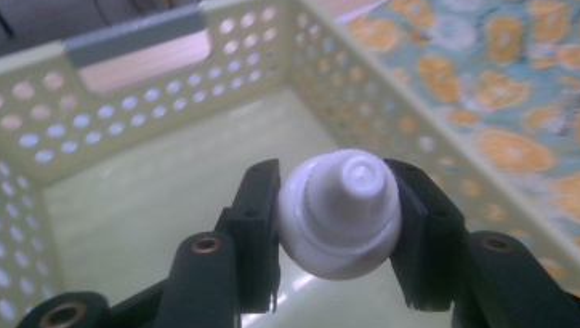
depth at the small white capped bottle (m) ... 0.07
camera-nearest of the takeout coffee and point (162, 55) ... no takeout coffee in this image
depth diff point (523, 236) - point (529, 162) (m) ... -0.10
